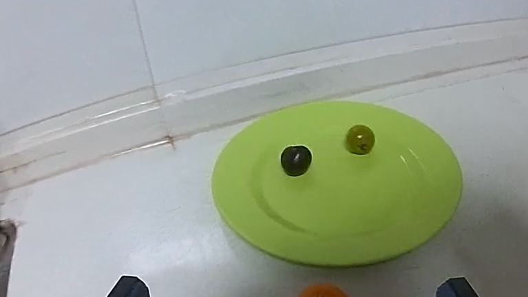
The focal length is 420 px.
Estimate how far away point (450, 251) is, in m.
0.311
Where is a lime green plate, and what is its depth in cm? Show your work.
Location: (352, 210)
Opposite edges: (212, 184), (461, 184)
Size in the image = 461 - 212 = 249 px
Actual size ≈ 21.6 cm
Depth = focal length * actual size / size in the image = 420 * 21.6 / 249 = 36.4 cm
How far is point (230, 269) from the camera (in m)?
0.315
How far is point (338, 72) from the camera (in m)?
0.486
